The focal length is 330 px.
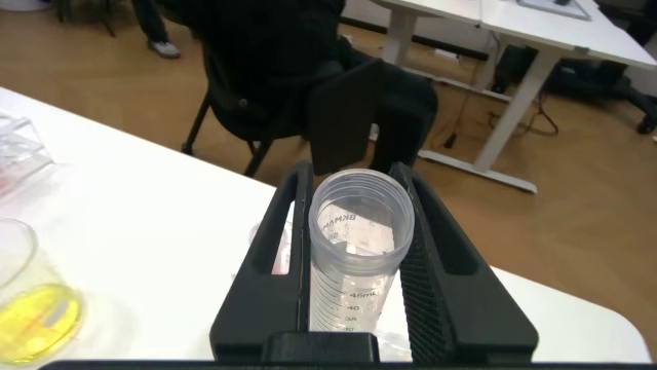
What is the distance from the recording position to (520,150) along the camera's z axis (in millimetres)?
1891

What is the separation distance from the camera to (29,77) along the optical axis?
1.787 m

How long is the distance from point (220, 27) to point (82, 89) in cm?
151.4

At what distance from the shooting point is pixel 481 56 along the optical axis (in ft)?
9.361

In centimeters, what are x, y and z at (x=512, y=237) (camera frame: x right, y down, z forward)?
(80.0, 21.0, 141.9)

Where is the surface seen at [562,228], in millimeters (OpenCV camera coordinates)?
(1068, 180, 1495)

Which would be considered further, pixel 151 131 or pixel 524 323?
pixel 151 131

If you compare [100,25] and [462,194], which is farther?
[100,25]

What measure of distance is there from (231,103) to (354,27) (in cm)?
249.3

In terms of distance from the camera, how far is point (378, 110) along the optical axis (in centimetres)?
108.7

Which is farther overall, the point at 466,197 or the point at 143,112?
the point at 143,112

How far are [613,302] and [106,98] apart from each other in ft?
8.140

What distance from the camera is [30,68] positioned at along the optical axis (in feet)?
6.047

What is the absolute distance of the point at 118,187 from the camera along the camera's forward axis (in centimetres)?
43.7

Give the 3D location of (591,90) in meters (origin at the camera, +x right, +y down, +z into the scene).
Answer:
(1.881, -0.692, 2.334)

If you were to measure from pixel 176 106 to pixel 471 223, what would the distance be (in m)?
1.594

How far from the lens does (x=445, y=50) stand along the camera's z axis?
9.491 feet

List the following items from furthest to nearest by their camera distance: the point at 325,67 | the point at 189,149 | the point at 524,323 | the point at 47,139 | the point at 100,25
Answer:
the point at 100,25, the point at 189,149, the point at 325,67, the point at 47,139, the point at 524,323

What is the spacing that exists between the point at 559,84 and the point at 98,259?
9.581 feet

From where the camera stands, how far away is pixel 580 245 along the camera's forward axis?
1.439 m

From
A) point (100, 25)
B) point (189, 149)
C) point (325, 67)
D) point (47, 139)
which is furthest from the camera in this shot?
point (100, 25)

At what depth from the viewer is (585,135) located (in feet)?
6.890

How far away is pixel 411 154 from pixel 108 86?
1695 millimetres
